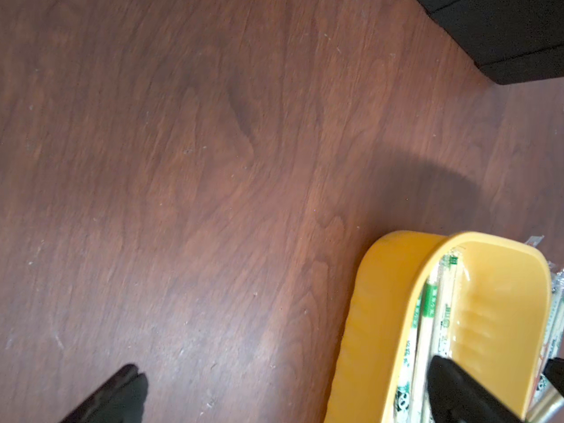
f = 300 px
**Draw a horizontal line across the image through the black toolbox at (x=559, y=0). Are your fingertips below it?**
Yes.

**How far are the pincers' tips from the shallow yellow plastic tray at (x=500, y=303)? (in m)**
Approximately 0.270 m.

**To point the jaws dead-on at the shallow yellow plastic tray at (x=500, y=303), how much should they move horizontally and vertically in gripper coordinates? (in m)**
Right 0.194 m; down 0.120 m.

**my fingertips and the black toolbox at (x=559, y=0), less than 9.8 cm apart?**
No.

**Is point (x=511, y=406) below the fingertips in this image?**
Yes.

